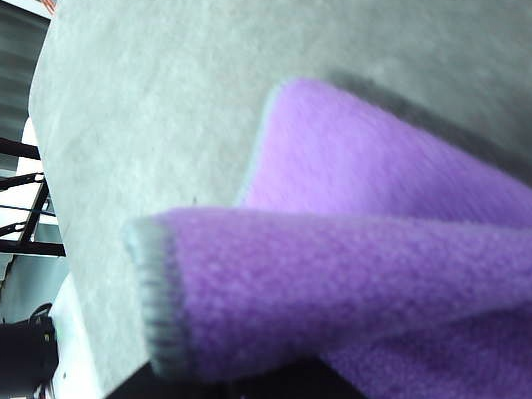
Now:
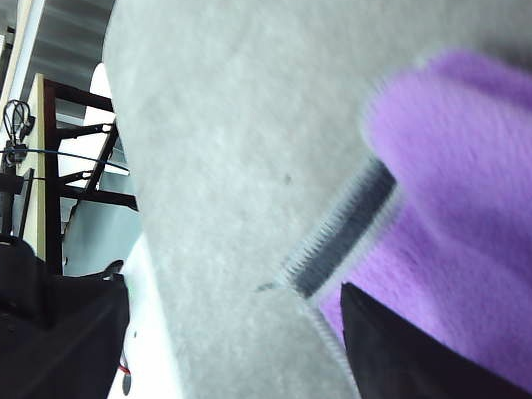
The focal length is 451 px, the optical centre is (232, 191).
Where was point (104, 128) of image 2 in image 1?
[37, 177]
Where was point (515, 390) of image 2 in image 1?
on the gripper
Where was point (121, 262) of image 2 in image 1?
[49, 305]
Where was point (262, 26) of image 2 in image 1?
[168, 68]
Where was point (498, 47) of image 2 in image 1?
[340, 75]
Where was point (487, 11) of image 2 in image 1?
[331, 47]
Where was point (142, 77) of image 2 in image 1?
[66, 121]
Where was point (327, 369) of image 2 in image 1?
hidden
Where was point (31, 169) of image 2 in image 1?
out of view
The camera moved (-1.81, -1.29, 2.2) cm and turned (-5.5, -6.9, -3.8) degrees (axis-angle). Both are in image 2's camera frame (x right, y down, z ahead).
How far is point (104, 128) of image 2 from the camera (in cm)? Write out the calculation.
Same point in image 1: (37, 177)
Lens distortion: small
Without the rotation = (37, 177) rotated by (5.5, 6.9, 3.8) degrees = (100, 124)
Disparity in x = 100 - 104 = -4 px, too small to triangulate
Estimated depth ≈ 136.4 cm
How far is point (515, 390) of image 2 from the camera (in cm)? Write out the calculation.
Same point in image 1: it moves with the camera, so can't triangulate
Estimated depth ≈ 7.4 cm
